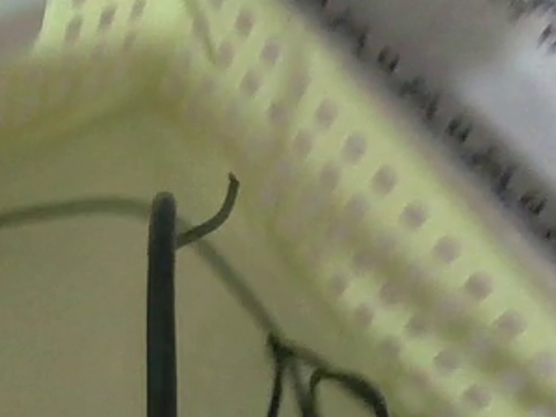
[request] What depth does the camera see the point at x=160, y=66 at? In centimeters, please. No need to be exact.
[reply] about 29 cm
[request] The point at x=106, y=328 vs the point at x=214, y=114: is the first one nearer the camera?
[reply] yes
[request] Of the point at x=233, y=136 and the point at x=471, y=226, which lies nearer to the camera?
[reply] the point at x=471, y=226
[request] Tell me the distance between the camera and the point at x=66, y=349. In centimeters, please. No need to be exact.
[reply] about 24 cm
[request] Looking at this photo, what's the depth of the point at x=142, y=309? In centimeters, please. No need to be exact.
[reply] about 26 cm
